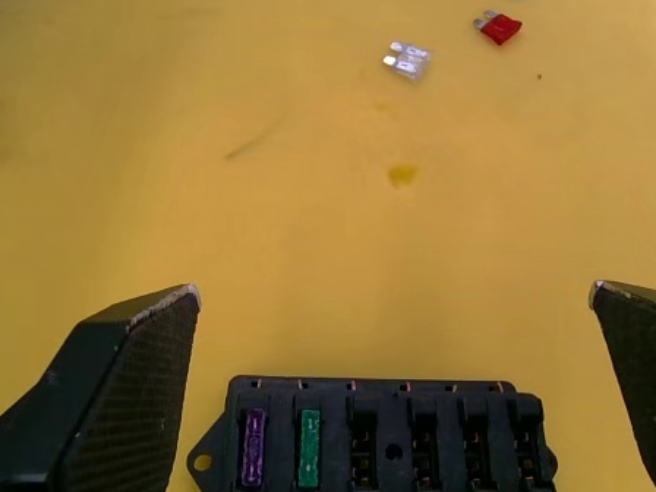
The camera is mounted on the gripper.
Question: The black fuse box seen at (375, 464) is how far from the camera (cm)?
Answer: about 15.5 cm

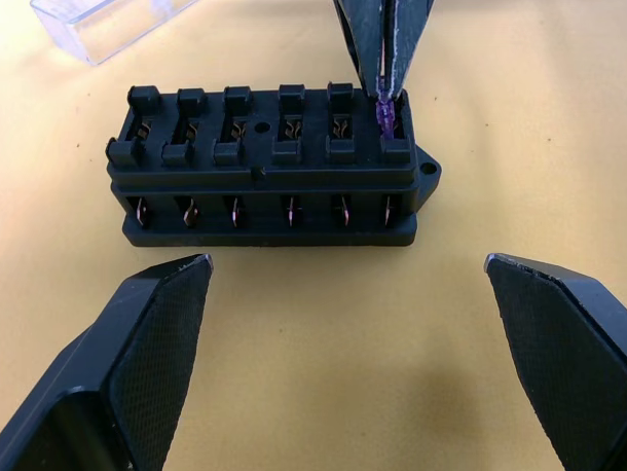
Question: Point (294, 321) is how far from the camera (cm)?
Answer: about 11.7 cm

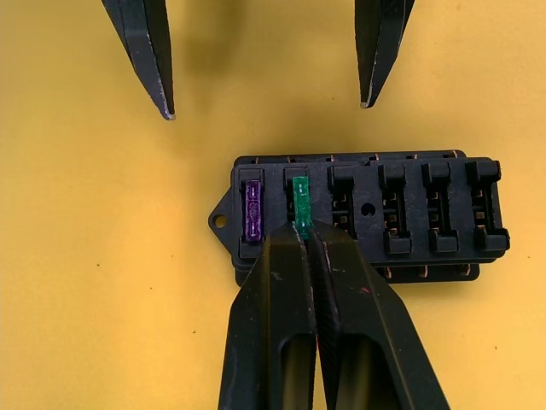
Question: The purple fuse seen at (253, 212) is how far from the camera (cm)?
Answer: about 10.8 cm

